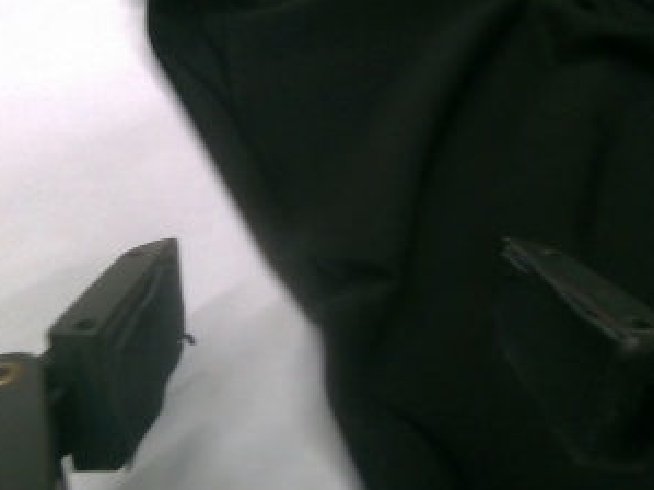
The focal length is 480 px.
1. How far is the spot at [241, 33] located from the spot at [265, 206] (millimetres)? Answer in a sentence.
Measured in 3D, the distance from the spot at [241, 33] to the spot at [265, 206] is 76 millimeters.
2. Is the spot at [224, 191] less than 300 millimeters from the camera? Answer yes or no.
yes
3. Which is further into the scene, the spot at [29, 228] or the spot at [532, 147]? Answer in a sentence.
Of the two, the spot at [29, 228] and the spot at [532, 147], the farther is the spot at [532, 147].
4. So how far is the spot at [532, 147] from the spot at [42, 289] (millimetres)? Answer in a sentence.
Going straight from the spot at [532, 147] to the spot at [42, 289] covers 167 millimeters.
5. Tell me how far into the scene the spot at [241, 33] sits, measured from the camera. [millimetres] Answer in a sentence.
From the viewpoint of this photo, the spot at [241, 33] is 170 millimeters away.
